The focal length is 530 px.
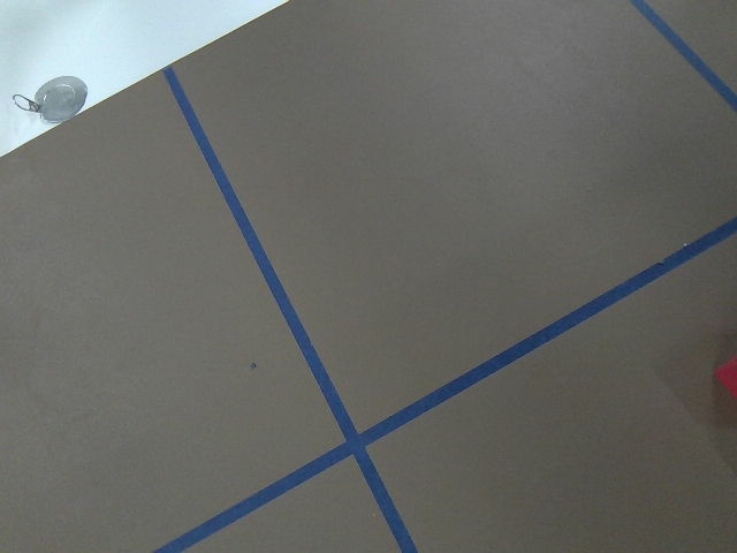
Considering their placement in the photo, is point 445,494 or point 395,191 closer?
point 445,494

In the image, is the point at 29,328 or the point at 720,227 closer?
the point at 720,227

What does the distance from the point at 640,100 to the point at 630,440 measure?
279 mm

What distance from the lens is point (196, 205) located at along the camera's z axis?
47.5 cm

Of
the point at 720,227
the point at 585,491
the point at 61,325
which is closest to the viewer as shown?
the point at 585,491

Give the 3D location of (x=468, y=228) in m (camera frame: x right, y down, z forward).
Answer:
(0.081, -0.041, 0.437)

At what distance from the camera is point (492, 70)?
0.477 m

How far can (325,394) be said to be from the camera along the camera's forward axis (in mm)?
412

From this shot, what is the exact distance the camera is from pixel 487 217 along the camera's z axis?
1.436ft

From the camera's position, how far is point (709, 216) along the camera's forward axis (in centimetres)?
41.5

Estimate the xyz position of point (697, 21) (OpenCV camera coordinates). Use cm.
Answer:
(28.9, -22.6, 46.6)

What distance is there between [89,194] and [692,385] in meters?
0.525

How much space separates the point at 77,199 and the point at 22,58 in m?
0.270

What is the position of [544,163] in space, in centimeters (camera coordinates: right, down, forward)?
(14.6, -9.6, 44.5)

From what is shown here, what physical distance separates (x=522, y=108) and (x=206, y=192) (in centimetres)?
28.7

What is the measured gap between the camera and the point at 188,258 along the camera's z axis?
46.1 centimetres

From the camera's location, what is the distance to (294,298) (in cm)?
43.8

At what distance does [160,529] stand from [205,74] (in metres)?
0.402

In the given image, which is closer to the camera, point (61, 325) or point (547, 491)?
point (547, 491)

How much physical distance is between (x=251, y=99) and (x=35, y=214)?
0.227 meters

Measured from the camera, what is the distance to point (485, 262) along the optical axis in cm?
42.7

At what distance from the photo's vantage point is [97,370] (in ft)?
1.446

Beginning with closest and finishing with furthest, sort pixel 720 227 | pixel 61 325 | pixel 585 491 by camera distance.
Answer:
pixel 585 491
pixel 720 227
pixel 61 325
